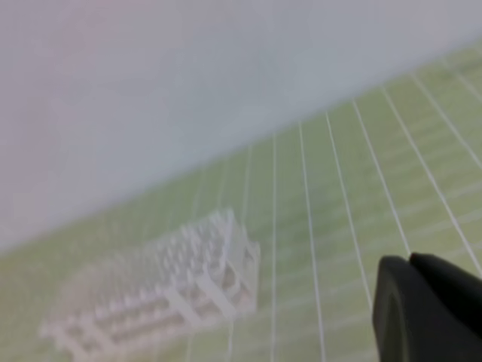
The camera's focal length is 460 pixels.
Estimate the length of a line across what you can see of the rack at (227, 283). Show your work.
Physical size ≈ 26.0 cm
Edges: (49, 339), (259, 251)
Apparent size = √((259 - 49)² + (339 - 251)²) = 228 px
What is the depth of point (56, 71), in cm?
78.9
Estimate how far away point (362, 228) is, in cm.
48.9
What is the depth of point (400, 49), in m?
0.734
